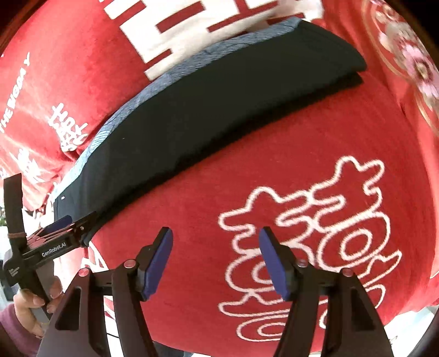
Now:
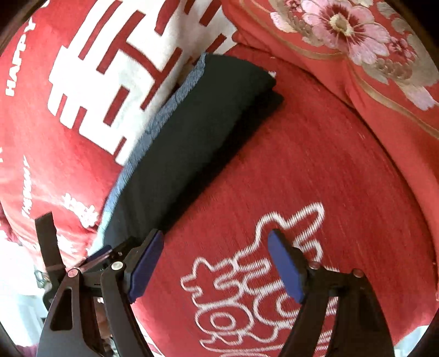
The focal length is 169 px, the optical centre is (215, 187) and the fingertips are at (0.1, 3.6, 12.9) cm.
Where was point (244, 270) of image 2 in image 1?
[318, 204]
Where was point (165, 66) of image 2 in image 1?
[256, 7]
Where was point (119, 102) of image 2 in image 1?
[187, 14]
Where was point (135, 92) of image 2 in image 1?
[210, 13]
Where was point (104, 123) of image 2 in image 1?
[156, 27]
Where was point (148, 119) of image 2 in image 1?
[211, 42]
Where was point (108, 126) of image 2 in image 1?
[159, 32]
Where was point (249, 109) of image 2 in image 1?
[343, 77]
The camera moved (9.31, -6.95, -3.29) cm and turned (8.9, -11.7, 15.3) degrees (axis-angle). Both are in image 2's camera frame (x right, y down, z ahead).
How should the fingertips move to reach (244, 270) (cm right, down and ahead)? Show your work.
Same point in image 1: (318, 204)
Lens distortion: too large to triangulate
Estimated depth ≈ 13.9 cm
Right of the camera ≈ 2.6 cm
Down from the camera ≈ 7.5 cm
Offset = (right, down, depth) − fingertips = (2.6, 7.5, 13.9) − (0.1, 3.6, 12.9) = (2.5, 3.9, 1.0) cm
Between the fingers? no
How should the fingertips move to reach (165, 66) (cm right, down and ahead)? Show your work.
Same point in image 1: (256, 7)
Lens distortion: too large to triangulate
Estimated depth ≈ 19.2 cm
Right of the camera ≈ -7.4 cm
Down from the camera ≈ -17.5 cm
Offset = (right, down, depth) − fingertips = (-7.4, -17.5, 19.2) − (0.1, 3.6, 12.9) = (-7.5, -21.1, 6.3) cm
Between the fingers? no
